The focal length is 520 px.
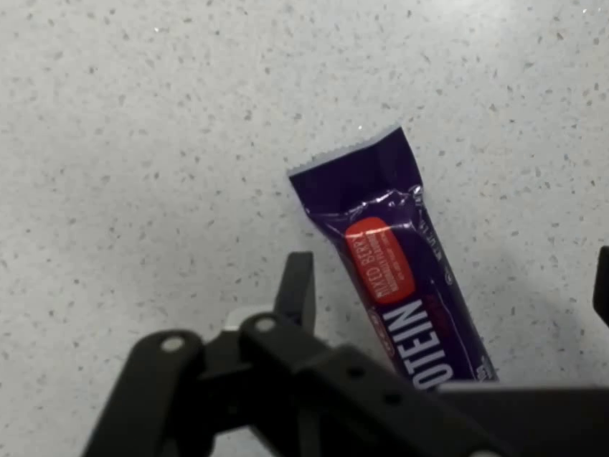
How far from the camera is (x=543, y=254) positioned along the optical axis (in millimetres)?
217

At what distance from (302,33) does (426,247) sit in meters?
0.10

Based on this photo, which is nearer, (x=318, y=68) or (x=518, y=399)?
(x=518, y=399)

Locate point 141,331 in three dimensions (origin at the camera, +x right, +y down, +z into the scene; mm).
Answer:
(-72, 46, 244)

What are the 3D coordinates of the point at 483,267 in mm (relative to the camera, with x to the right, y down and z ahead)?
(77, 17, 221)

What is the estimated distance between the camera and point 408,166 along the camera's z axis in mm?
206

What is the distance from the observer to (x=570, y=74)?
201mm

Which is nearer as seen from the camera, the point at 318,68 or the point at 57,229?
the point at 318,68

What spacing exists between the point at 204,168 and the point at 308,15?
0.250ft

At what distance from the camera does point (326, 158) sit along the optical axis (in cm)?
20.5

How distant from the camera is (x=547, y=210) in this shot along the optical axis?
21.3 cm

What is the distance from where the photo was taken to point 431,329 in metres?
0.21

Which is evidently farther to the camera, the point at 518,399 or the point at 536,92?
the point at 536,92

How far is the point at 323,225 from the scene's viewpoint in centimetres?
21.3

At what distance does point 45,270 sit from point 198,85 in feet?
0.35

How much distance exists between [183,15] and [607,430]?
7.93 inches

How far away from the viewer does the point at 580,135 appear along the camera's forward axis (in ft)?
0.67

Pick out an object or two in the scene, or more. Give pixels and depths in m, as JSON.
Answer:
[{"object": "mixed berry protein bar", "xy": [401, 266], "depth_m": 0.207}]
